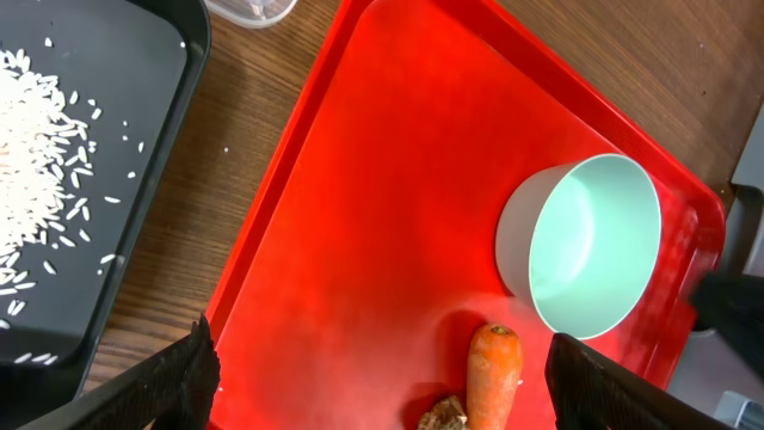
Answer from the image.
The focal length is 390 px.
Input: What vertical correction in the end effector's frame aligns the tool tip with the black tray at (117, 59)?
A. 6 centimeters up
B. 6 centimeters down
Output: A
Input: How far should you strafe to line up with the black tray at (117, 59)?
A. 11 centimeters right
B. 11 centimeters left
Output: B
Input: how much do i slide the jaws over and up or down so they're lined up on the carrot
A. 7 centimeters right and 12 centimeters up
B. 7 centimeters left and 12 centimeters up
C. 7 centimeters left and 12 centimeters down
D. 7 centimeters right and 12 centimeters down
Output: D
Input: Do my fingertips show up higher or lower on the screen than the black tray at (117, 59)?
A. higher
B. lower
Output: B
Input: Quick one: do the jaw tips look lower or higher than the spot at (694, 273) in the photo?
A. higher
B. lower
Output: B
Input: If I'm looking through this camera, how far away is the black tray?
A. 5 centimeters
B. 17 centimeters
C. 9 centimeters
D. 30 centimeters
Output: B
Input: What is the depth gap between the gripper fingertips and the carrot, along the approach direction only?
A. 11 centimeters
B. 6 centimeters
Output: A
